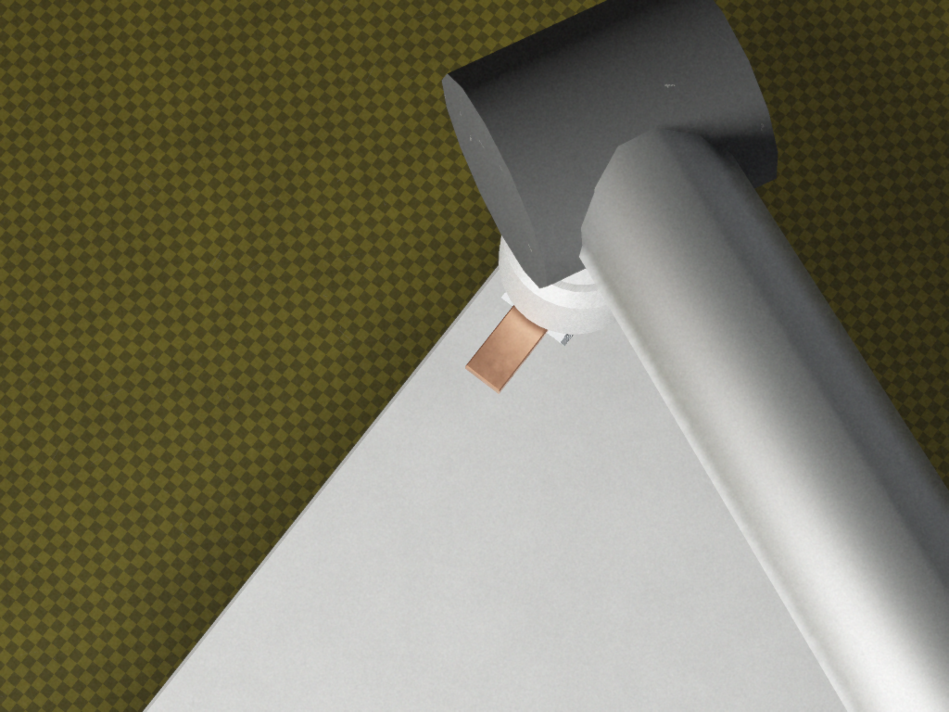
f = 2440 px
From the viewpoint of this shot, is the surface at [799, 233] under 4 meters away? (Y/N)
Y
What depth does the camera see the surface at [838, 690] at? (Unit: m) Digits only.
0.65
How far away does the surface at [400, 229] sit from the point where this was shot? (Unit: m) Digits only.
2.17
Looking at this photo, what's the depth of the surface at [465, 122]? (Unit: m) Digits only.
0.74
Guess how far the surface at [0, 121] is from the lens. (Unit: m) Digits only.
2.19
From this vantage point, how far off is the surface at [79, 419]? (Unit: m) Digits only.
2.13
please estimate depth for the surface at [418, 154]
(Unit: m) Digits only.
2.19
